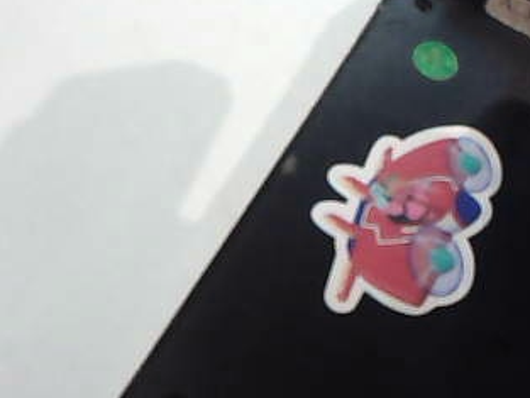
For the red-and-white sticker, the width is 0.036 meters.
